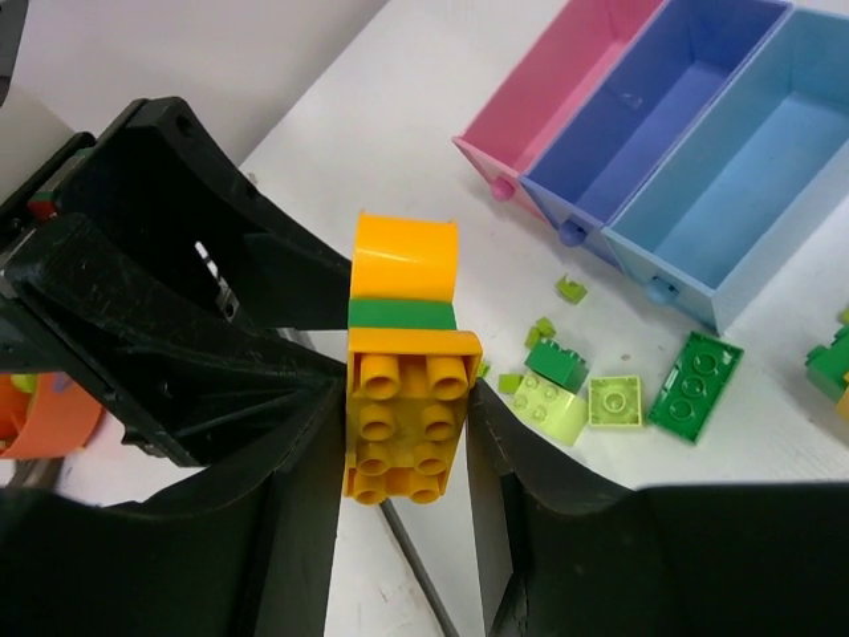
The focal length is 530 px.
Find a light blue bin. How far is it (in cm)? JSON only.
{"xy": [756, 175], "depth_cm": 34.3}
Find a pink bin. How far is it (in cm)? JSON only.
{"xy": [561, 72], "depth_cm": 42.1}
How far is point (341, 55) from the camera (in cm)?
65.1
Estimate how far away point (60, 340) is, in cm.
14.1
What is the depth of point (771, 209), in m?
0.332
